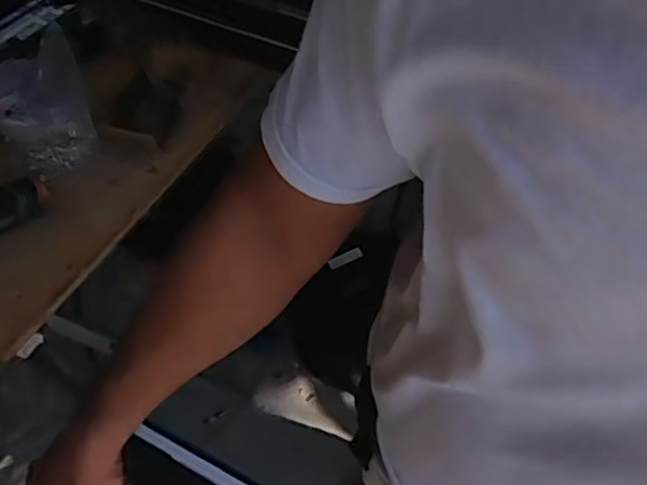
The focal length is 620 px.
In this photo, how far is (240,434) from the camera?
1315mm

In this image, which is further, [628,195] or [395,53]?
[395,53]

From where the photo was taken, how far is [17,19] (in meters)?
0.900

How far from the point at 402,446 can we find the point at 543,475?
4.49 inches

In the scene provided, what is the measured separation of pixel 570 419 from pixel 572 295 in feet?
0.220

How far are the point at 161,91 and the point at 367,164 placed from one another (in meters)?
0.707

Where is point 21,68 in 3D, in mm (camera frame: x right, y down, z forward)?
(-394, -230, 820)

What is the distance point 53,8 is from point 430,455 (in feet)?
2.834

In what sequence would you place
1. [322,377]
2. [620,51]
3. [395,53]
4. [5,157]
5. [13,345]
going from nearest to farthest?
[620,51] < [395,53] < [13,345] < [5,157] < [322,377]

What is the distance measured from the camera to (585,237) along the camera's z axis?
212mm

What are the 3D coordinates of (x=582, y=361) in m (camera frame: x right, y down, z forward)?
(0.104, 0.047, 0.251)

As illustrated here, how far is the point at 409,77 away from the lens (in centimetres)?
23.8

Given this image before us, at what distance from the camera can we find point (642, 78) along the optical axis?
0.565ft

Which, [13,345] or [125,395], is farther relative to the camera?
[13,345]

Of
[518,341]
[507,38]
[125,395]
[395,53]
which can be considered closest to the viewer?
[507,38]

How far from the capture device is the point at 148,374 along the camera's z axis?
0.469 m

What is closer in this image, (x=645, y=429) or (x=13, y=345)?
(x=645, y=429)

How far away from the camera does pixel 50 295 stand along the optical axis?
0.793 meters

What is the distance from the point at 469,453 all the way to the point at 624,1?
237 mm

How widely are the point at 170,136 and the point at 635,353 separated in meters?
0.792

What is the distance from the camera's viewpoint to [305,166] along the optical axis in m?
0.336

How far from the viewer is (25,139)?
2.695ft

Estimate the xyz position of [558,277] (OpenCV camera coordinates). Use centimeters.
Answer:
(8.8, 1.3, 23.2)
